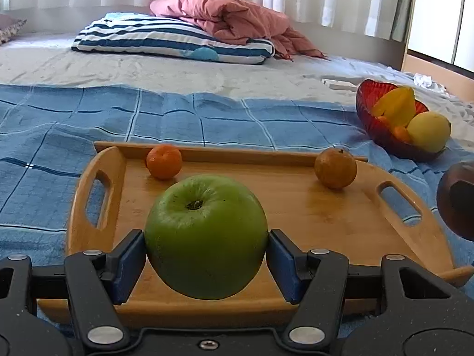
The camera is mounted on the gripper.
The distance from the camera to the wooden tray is 0.35 m.
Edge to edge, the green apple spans 0.05 m.
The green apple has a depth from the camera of 0.12 m.
